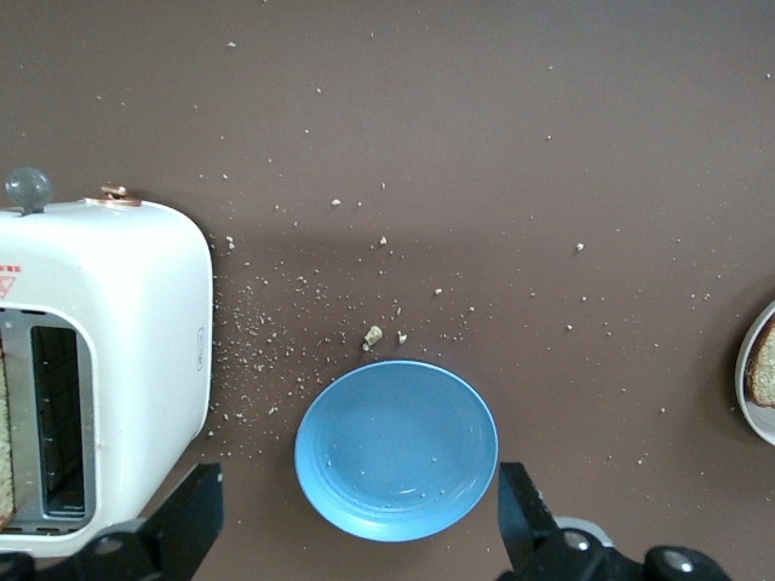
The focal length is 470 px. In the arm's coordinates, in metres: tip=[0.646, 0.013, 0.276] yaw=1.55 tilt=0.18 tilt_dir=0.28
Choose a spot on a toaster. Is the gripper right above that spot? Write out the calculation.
Toaster: pixel (105, 272)
Where the gripper would land: (363, 284)
Gap right in the image ≈ -0.143 m
Gap up in the image ≈ 0.050 m
Image right, in the arm's axes = (cos(yaw), sin(yaw)) = (cos(1.55), sin(1.55)) = (0.021, 1.000)
Image up, in the arm's axes = (-sin(yaw), cos(yaw)) = (-1.000, 0.021)
Move = gap right × image right + gap up × image up = -0.143 × (0.021, 1.000) + 0.050 × (-1.000, 0.021) = (-0.053, -0.142) m
New position = tip + move = (0.646, 0.013) + (-0.053, -0.142) = (0.593, -0.129) m
Length of the move = √((-0.053)² + (-0.142)²) = 0.152 m
Lined up (within 0.02 m)? 0.152 ≥ 0.02, so no
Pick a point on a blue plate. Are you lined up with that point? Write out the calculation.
Blue plate: pixel (396, 442)
Where the gripper would land: (363, 284)
Gap right in the image ≈ 0.026 m
Gap up in the image ≈ -0.162 m
Image right, in the arm's axes = (cos(yaw), sin(yaw)) = (cos(1.55), sin(1.55)) = (0.021, 1.000)
Image up, in the arm's axes = (-sin(yaw), cos(yaw)) = (-1.000, 0.021)
Move = gap right × image right + gap up × image up = 0.026 × (0.021, 1.000) + (-0.162) × (-1.000, 0.021) = (0.163, 0.023) m
New position = tip + move = (0.646, 0.013) + (0.163, 0.023) = (0.809, 0.036) m
Length of the move = √(0.163² + 0.023²) = 0.165 m
Lined up (within 0.02 m)? 0.165 ≥ 0.02, so no
